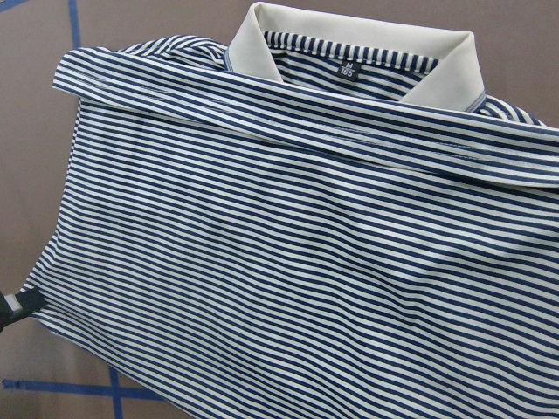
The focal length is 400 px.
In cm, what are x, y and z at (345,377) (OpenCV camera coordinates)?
(5.5, 14.5, 34.5)

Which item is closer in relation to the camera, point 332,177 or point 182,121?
point 332,177

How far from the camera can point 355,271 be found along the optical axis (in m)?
0.343

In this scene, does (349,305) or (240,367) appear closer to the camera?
(349,305)

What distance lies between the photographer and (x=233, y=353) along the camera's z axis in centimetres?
38.7

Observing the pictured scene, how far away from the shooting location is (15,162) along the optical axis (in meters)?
0.515

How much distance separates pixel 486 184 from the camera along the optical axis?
0.301m

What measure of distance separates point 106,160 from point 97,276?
12.6 centimetres

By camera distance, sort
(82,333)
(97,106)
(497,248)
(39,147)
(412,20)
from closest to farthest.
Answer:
(497,248)
(412,20)
(97,106)
(82,333)
(39,147)

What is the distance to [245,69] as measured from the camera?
360mm

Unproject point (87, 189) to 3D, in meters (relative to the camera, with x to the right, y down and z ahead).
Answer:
(-0.206, -0.020, 0.432)

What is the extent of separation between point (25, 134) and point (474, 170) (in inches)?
20.13

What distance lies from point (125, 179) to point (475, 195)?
32.6 cm

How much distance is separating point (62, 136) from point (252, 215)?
28.1 cm

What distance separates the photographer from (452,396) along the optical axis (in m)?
0.320

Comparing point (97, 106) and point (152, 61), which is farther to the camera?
point (97, 106)

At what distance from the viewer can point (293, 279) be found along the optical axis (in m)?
0.361

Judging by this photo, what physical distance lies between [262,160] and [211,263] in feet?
0.368

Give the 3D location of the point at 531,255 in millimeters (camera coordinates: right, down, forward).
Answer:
(184, 35, 296)

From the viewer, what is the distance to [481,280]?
309 millimetres

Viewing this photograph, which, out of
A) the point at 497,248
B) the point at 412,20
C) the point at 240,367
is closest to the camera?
the point at 497,248

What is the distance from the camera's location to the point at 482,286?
30.9cm

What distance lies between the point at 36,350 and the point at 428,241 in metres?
0.506
